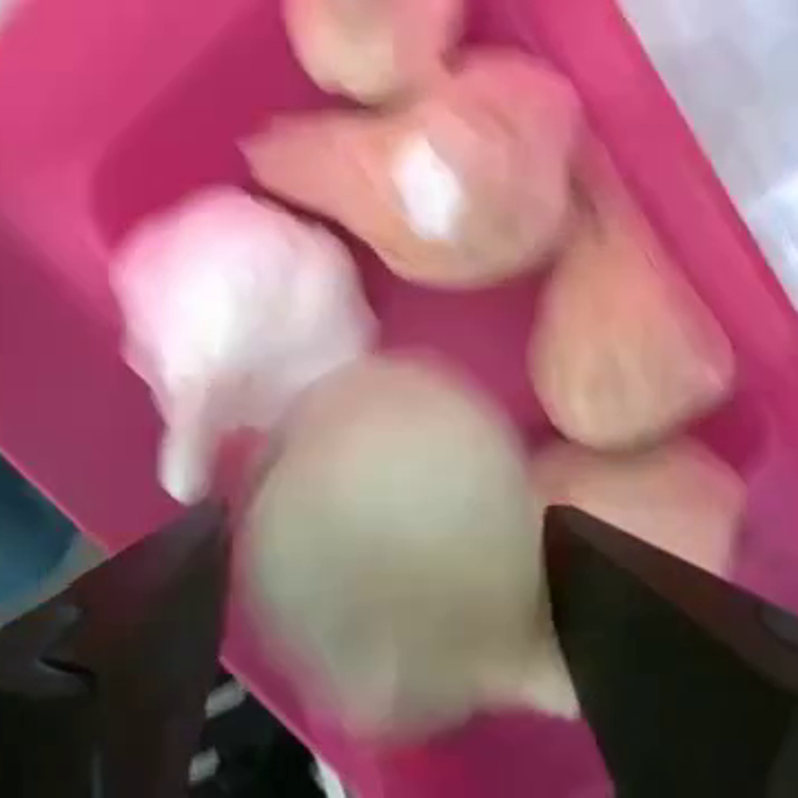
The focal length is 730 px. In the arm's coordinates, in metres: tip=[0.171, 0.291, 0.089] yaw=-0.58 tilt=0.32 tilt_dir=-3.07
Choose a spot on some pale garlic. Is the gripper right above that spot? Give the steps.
Pale garlic: at (402, 544)
Spot straight below the gripper: (396, 526)
Gap right in the picture ≈ 0.001 m
Gap up in the picture ≈ 0.003 m
Picture right, in the arm's axes = (cos(yaw), sin(yaw)) = (cos(-0.58), sin(-0.58)) = (0.836, -0.548)
Picture up, in the arm's axes = (-sin(yaw), cos(yaw)) = (0.548, 0.836)
Move = gap right × picture right + gap up × picture up = 0.001 × (0.836, -0.548) + 0.003 × (0.548, 0.836) = (0.002, 0.002) m
Goal = tip + move = (0.171, 0.291) + (0.002, 0.002) = (0.173, 0.293) m
Length of the move = √(0.002² + 0.002²) = 0.003 m
Lined up (within 0.02 m)? 0.003 < 0.02, so yes
